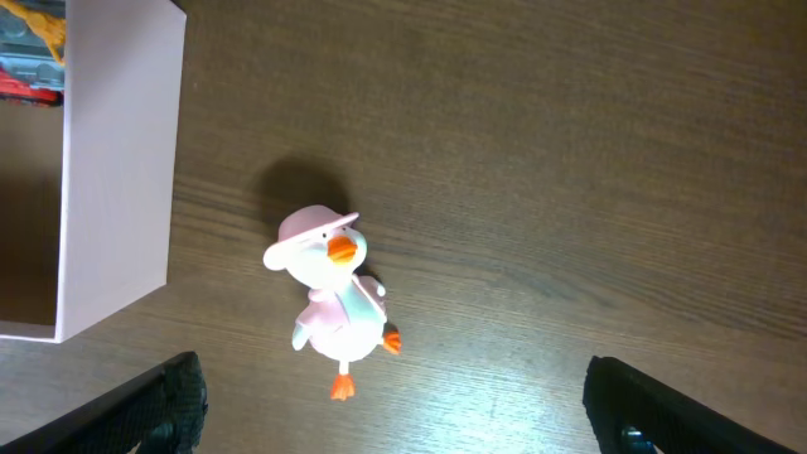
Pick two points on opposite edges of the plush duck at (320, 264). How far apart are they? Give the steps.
Actual span ≈ 10.4 cm
Opposite edges: (301, 210), (354, 361)
Span in pixels = √((354 − 301)² + (361 − 210)²) = 160 px
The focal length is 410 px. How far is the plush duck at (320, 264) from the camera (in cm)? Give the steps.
Depth = focal length × actual span ÷ span in pixels = 410 × 10.4 ÷ 160 = 26.6 cm
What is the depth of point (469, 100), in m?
0.29
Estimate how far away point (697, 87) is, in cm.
30.7
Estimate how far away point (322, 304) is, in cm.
25.9
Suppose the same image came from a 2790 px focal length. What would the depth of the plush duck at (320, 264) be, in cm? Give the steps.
Depth = focal length × actual span ÷ span in pixels = 2790 × 10.4 ÷ 160 = 181.3 cm
